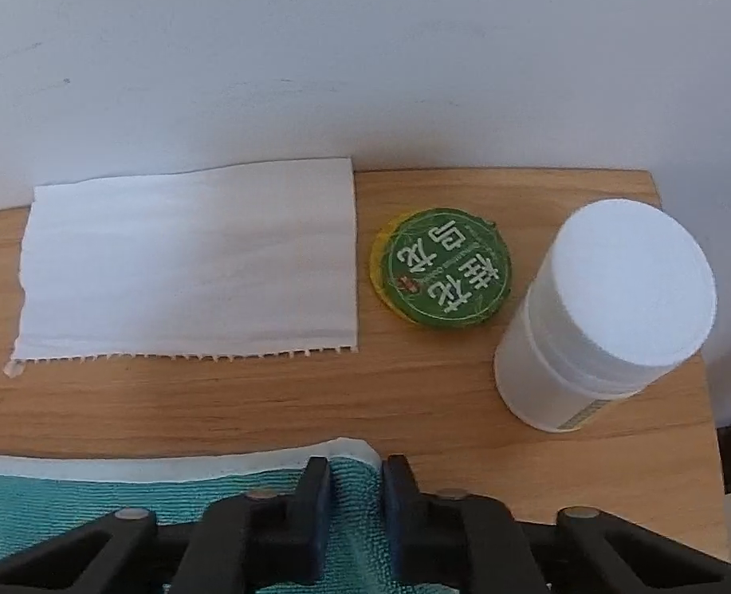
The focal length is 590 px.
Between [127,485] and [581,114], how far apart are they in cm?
18.9

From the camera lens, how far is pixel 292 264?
0.619 ft

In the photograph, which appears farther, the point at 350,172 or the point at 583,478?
the point at 350,172

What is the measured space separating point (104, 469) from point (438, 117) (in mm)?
154

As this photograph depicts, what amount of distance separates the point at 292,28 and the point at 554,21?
7.5 centimetres

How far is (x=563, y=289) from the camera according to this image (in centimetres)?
11.5

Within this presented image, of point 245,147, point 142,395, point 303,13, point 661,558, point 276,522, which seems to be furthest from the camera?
point 245,147

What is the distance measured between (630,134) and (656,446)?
0.362ft

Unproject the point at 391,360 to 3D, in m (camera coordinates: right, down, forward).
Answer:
(0.008, 0.019, 0.178)

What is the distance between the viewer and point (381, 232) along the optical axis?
19.4 cm

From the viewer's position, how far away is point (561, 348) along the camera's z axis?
0.400ft

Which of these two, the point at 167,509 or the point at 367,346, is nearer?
the point at 167,509

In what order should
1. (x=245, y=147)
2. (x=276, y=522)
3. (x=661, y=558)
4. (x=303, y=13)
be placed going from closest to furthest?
(x=661, y=558)
(x=276, y=522)
(x=303, y=13)
(x=245, y=147)

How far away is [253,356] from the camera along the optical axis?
0.18m

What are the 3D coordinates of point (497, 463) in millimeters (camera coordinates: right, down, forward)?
(38, 48, 165)

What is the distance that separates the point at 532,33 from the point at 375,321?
0.328 ft

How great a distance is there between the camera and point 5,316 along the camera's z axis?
0.19m

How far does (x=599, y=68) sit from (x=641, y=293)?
0.09 m

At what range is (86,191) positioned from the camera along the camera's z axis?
200 millimetres

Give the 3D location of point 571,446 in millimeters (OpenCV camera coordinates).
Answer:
(61, 44, 167)

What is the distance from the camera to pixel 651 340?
4.31 inches

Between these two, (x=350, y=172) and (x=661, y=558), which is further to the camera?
(x=350, y=172)

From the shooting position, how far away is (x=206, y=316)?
0.601 feet
